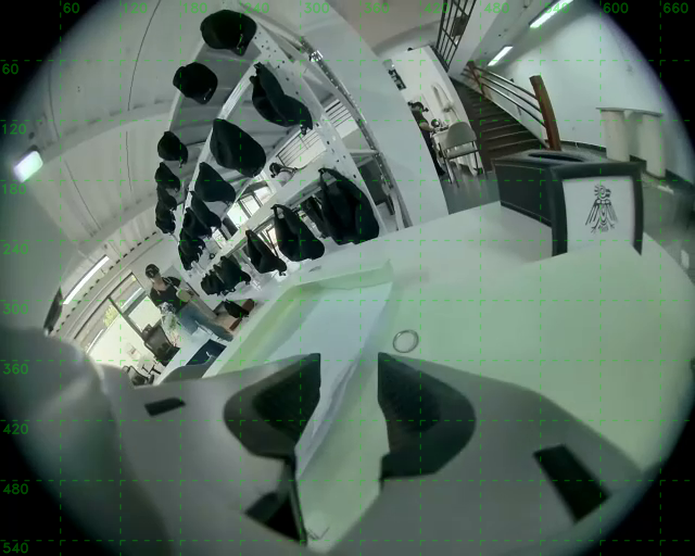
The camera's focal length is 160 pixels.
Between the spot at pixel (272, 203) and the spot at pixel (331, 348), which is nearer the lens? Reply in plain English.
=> The closer one is the spot at pixel (331, 348).
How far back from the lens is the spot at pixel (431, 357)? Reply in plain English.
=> About 0.135 meters.
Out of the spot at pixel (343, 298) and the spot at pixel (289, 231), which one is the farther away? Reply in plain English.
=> The spot at pixel (289, 231), by depth.
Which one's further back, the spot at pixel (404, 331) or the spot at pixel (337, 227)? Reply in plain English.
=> That would be the spot at pixel (337, 227).
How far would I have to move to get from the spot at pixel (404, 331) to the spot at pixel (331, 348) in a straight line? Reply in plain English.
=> Best guess: 0.091 meters.
